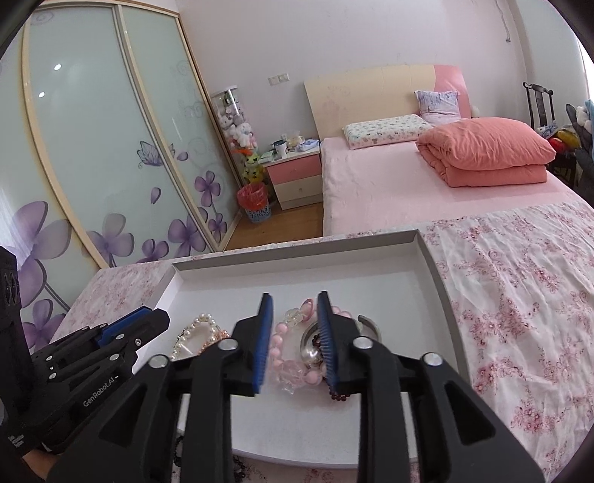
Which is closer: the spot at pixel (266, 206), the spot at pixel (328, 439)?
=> The spot at pixel (328, 439).
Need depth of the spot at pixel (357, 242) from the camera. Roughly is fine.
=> 24 cm.
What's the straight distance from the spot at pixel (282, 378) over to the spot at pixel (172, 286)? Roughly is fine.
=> 21 cm.
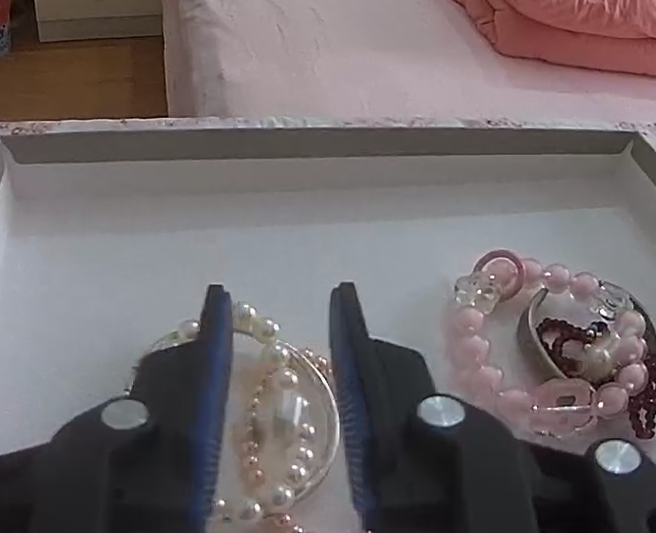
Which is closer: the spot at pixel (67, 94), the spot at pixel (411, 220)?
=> The spot at pixel (411, 220).
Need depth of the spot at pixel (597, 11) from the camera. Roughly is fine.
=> 97 cm.
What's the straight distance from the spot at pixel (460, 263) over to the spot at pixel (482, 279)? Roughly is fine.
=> 2 cm.
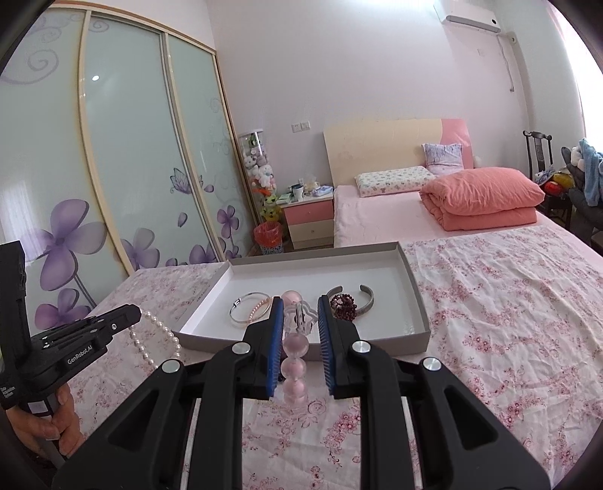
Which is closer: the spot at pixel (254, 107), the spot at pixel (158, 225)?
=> The spot at pixel (158, 225).
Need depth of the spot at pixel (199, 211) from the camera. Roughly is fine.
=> 157 cm.
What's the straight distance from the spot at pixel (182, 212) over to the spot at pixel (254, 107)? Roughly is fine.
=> 134 cm.
